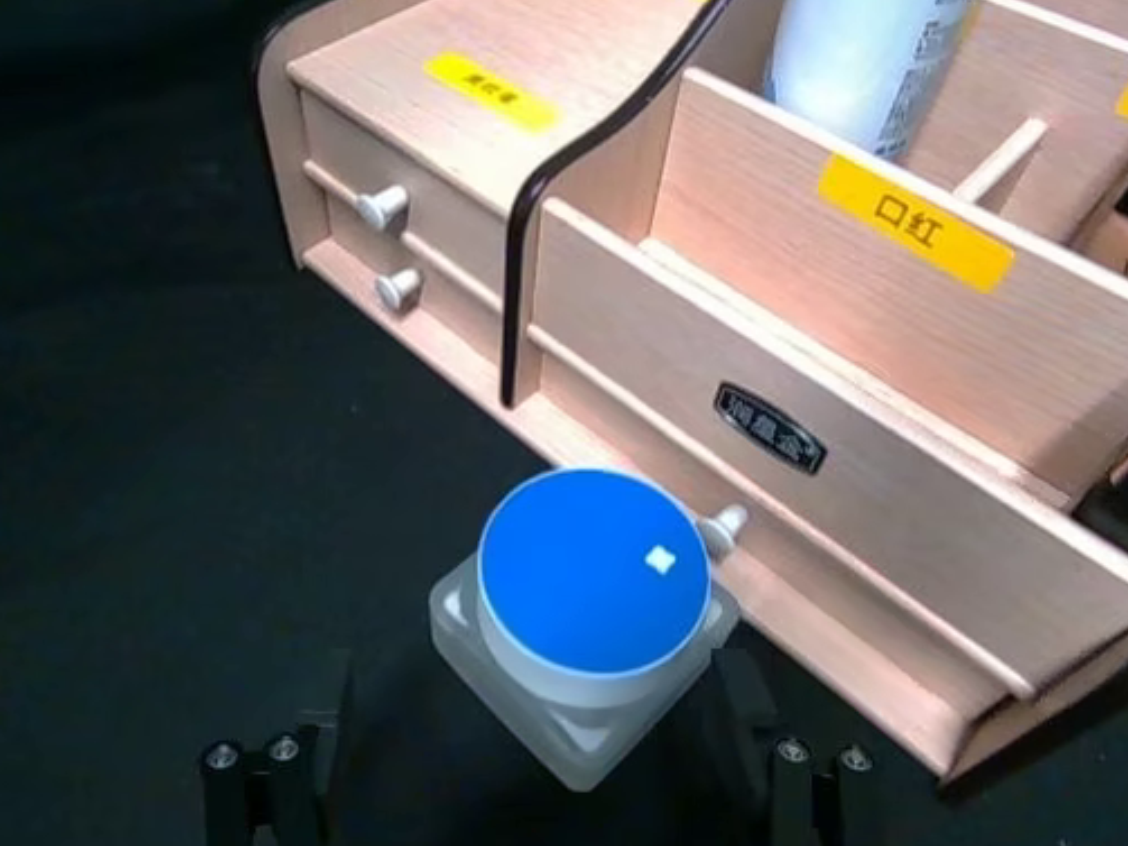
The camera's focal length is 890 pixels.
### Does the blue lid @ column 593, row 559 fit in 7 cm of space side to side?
yep

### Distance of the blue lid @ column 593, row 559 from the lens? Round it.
about 20 cm

